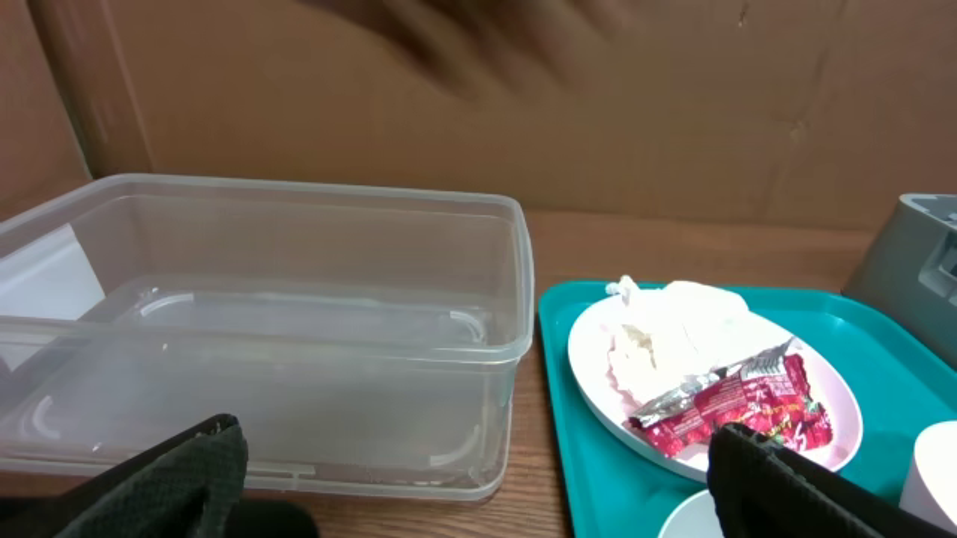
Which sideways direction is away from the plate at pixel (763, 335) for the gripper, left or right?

left

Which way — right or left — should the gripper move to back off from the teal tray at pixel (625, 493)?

left

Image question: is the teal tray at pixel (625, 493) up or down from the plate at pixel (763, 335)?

down

